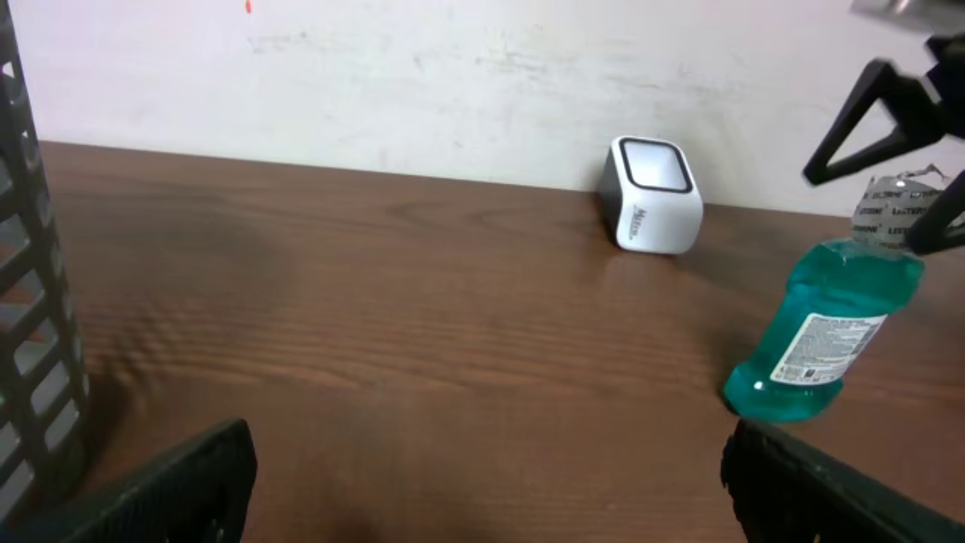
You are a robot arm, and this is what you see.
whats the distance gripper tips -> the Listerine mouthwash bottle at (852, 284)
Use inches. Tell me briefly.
About 10.8 in straight-line.

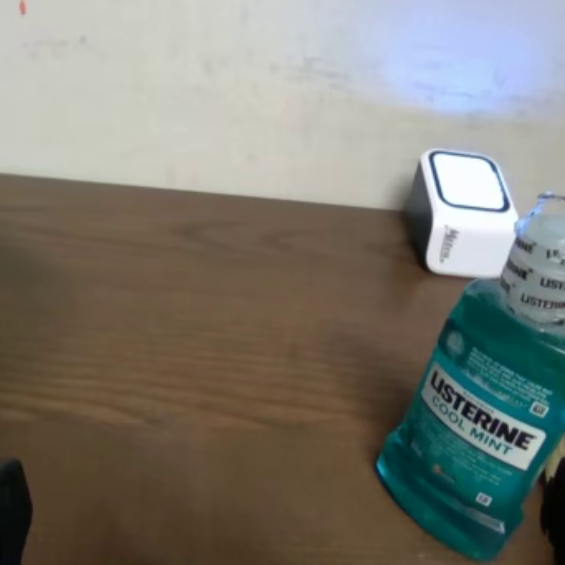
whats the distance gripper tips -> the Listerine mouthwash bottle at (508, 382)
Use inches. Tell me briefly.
About 6.2 in straight-line.

